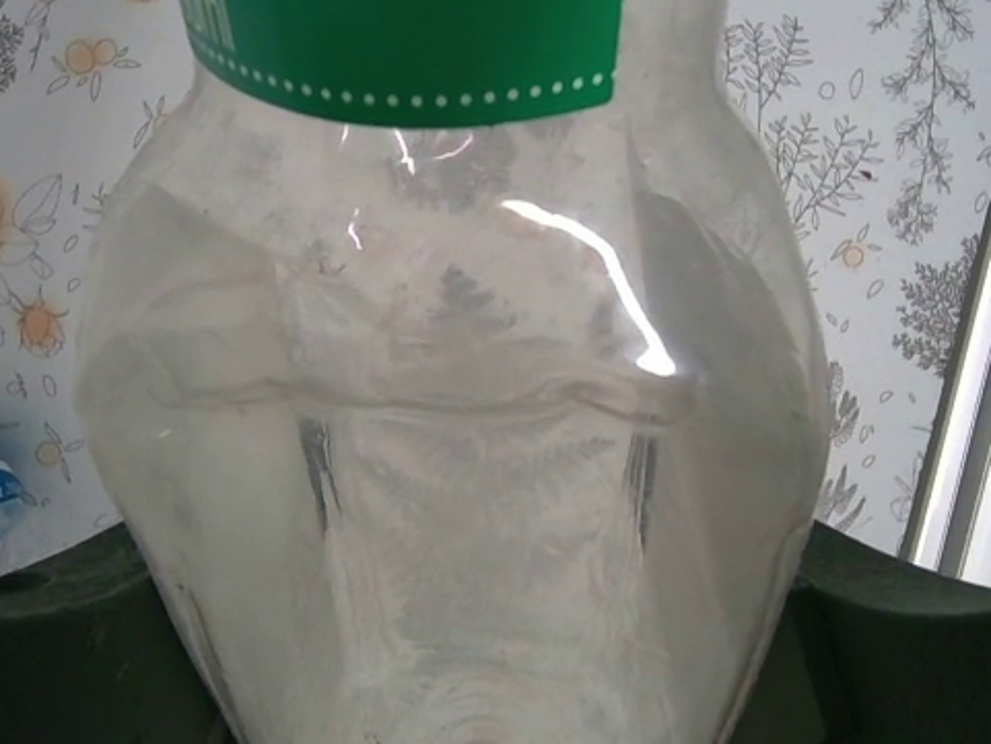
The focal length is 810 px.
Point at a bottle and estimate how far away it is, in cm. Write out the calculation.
Position in the image: (454, 392)
Opposite edges: (83, 329), (816, 329)
Size in pixels = 816 − 83 = 733 px
Actual size ≈ 27.5 cm
Depth = focal length × actual size / size in pixels = 810 × 27.5 / 733 = 30.4 cm
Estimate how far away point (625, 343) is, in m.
0.296
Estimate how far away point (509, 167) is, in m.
0.303
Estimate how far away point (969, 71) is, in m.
0.298
